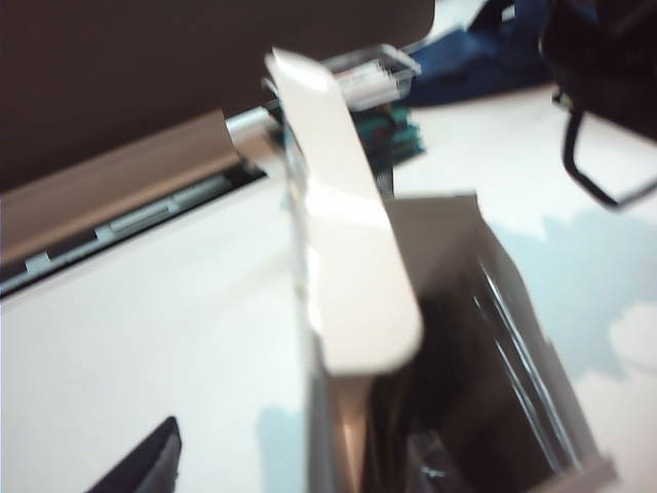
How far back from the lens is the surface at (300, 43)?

0.651 m

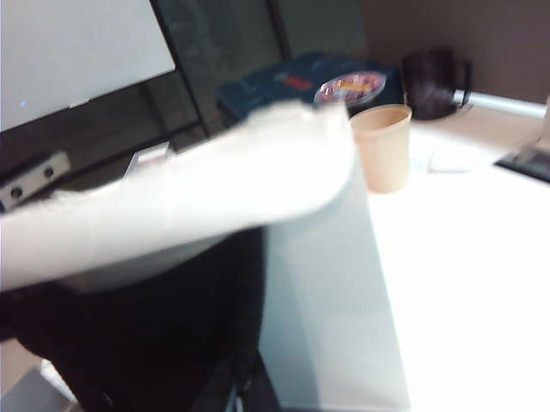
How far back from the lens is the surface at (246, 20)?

2.576 m

